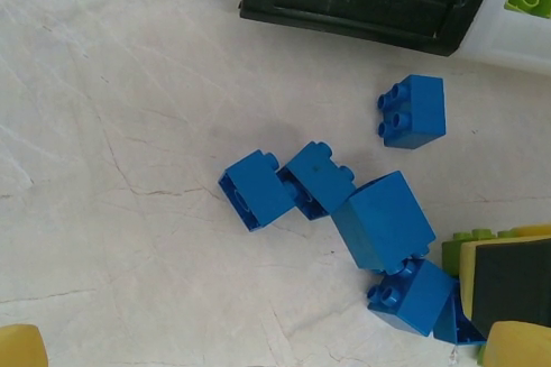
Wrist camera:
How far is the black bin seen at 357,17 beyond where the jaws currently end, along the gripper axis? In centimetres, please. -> 17.2 cm
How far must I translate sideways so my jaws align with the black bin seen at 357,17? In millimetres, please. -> 49 mm right
